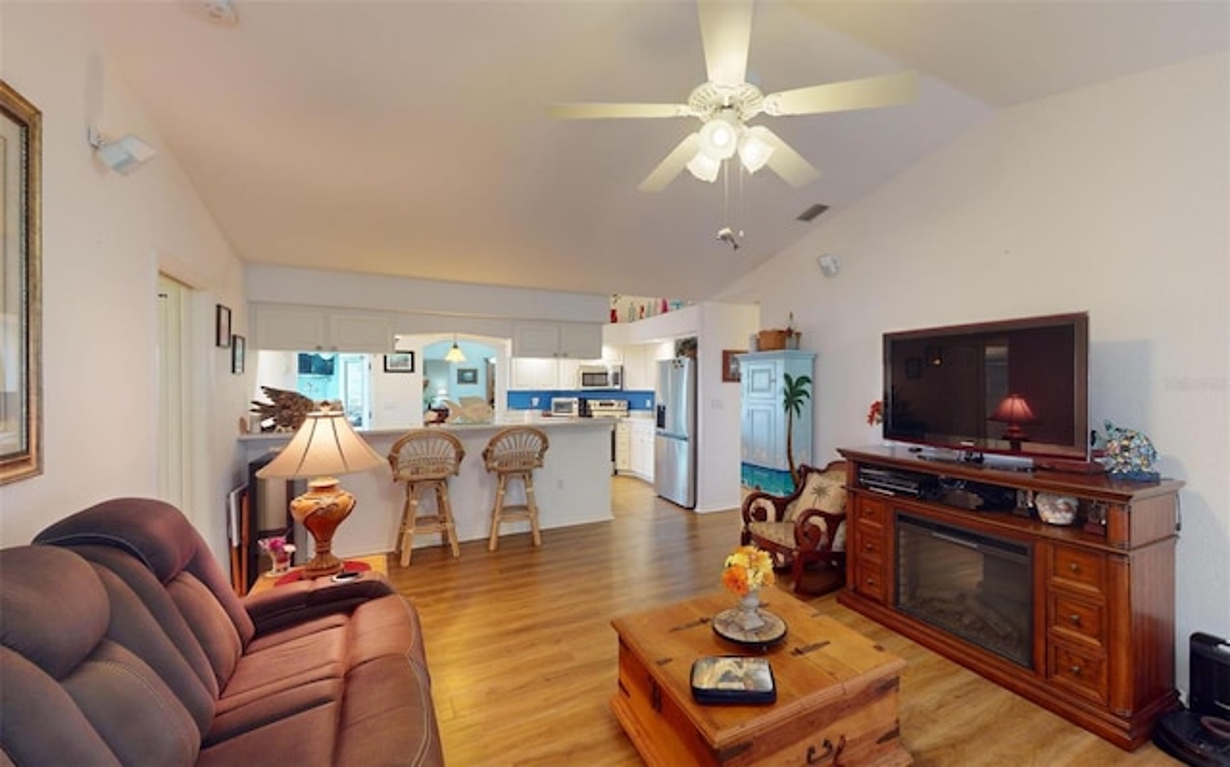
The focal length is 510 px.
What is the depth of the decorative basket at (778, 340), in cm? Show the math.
Opposite edges: (756, 341), (800, 338)
Actual span: about 37.2 cm
Apparent span = sqrt((800 - 756)^2 + (341 - 338)^2) = 44 px
Depth = focal length * actual span / apparent span = 510 * 37.2 / 44 = 431.2 cm
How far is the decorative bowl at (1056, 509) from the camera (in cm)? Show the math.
Opposite edges: (1034, 504), (1079, 504)
Actual span: about 20.1 cm
Apparent span = 1079 - 1034 = 45 px
Depth = focal length * actual span / apparent span = 510 * 20.1 / 45 = 227.8 cm
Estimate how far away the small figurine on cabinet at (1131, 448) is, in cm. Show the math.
Opposite edges: (1131, 429), (1131, 481)
Actual span: about 23.2 cm
Apparent span = 481 - 429 = 52 px
Depth = focal length * actual span / apparent span = 510 * 23.2 / 52 = 227.5 cm
